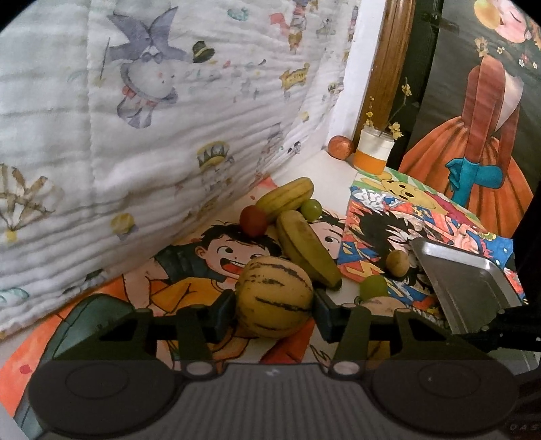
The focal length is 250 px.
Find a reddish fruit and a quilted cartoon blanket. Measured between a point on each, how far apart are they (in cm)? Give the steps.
Reddish fruit: pixel (339, 147), depth ≈ 57.1 cm
Quilted cartoon blanket: pixel (152, 112), depth ≈ 10.8 cm
Offset in the image plane ≈ 27.2 cm
Depth offset = 57.1 - 10.8 = 46.3 cm
Straight-line distance = √(offset in the image plane² + depth offset²) = √(27.2² + 46.3²) = 53.7 cm
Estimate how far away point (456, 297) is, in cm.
23.3
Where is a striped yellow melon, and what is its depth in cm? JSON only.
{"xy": [275, 299], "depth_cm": 13.0}
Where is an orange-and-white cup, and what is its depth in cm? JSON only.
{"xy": [373, 154], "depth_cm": 51.9}
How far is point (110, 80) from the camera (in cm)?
7.7
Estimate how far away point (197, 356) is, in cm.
6.6
